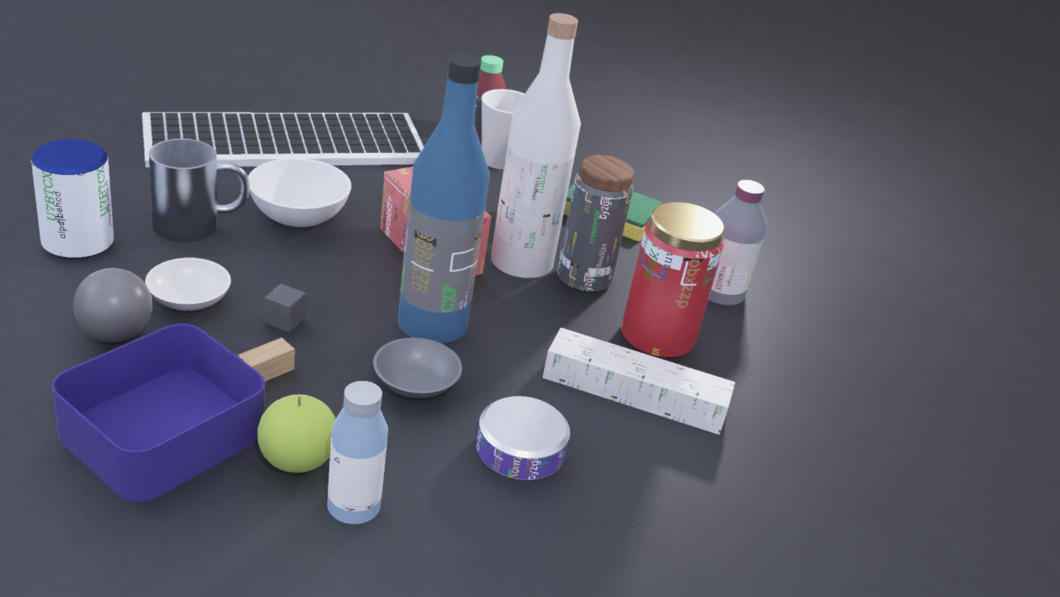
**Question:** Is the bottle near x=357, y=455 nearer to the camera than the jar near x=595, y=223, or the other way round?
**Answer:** bottle

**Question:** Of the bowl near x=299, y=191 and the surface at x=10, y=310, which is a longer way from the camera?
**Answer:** bowl near x=299, y=191

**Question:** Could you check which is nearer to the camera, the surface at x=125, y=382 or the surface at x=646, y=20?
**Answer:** surface at x=125, y=382

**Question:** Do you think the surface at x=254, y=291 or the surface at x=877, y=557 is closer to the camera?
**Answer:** surface at x=877, y=557

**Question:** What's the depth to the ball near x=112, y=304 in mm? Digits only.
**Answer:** 1039

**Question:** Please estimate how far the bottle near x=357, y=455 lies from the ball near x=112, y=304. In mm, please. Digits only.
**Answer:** 318

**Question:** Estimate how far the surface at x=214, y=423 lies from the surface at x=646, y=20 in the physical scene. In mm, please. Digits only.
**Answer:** 1388

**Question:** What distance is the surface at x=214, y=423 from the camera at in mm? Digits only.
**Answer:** 941

